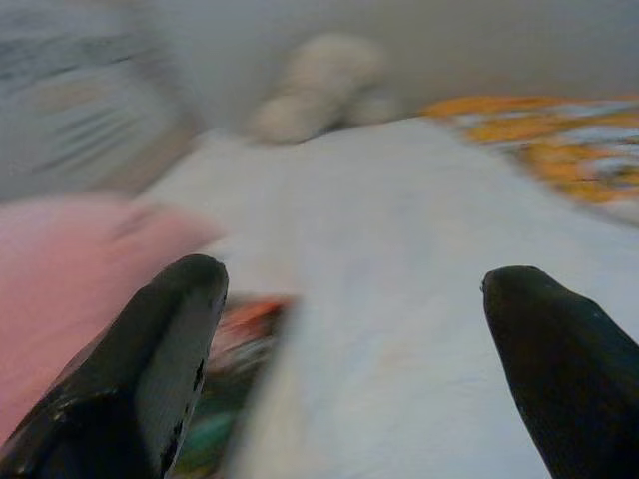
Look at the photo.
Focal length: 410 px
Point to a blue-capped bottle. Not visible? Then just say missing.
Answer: missing
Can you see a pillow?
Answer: Yes.
